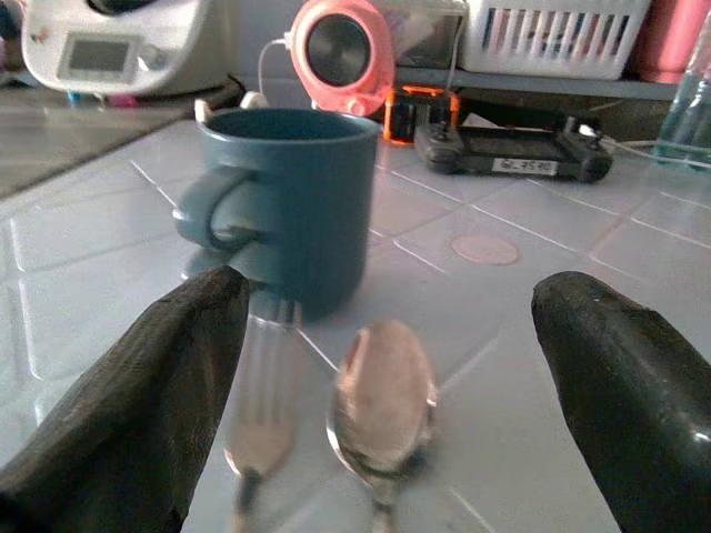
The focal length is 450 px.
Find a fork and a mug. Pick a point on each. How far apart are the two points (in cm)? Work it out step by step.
Fork: pixel (260, 443), depth: about 14.8 cm
Mug: pixel (280, 202), depth: about 17.6 cm
Gap in the image plane: about 8.4 cm
Depth gap = 17.6 - 14.8 = 2.8 cm
Distance = sqrt(gap in the image plane^2 + depth gap^2) = sqrt(8.4^2 + 2.8^2) = 8.9 cm
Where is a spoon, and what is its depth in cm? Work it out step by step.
Position in the image: (383, 400)
Edges: (327, 411), (431, 439)
Apparent size = sqrt((431 - 327)^2 + (439 - 411)^2) = 108 px
Real size: about 3.8 cm
Depth = focal length * real size / apparent size = 450 * 3.8 / 108 = 15.8 cm
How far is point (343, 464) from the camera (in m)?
0.14
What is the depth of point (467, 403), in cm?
17.1
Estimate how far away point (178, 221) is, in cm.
16.3
